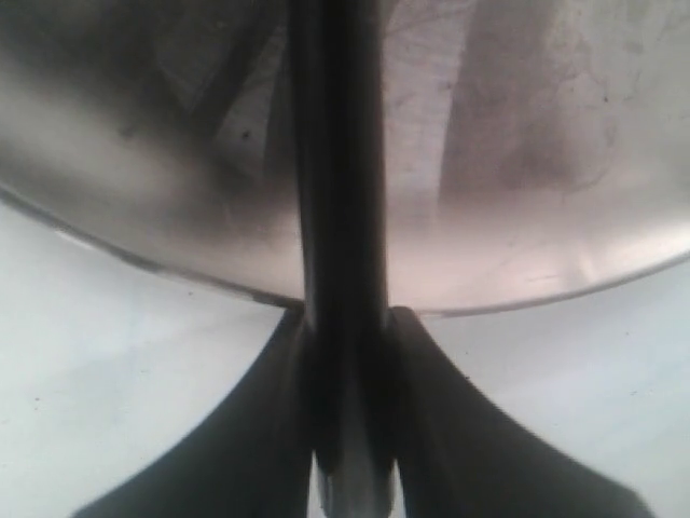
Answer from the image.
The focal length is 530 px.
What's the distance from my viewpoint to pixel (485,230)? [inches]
5.2 in
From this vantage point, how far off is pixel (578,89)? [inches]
4.5 in
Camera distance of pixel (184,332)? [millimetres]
130 mm
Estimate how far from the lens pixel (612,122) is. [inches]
4.8 in
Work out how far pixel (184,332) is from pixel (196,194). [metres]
0.040 m
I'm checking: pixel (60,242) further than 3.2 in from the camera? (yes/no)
yes
